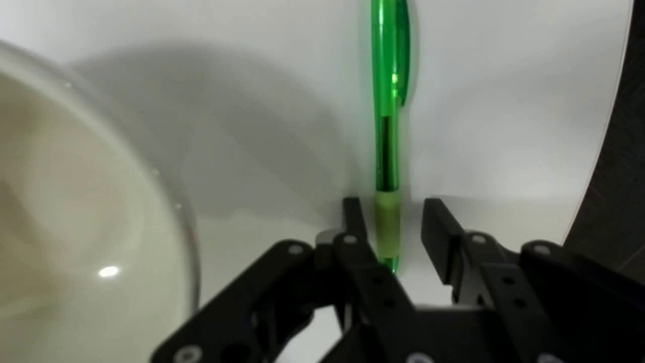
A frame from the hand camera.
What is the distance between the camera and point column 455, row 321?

about 9.1cm

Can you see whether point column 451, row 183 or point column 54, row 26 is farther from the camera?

point column 451, row 183

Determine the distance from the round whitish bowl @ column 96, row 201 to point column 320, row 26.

about 11.4cm

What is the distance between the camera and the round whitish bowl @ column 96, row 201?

about 15.0cm

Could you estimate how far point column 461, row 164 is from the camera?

about 16.8cm

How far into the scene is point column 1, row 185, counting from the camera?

about 14.3cm

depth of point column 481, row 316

about 9.2cm

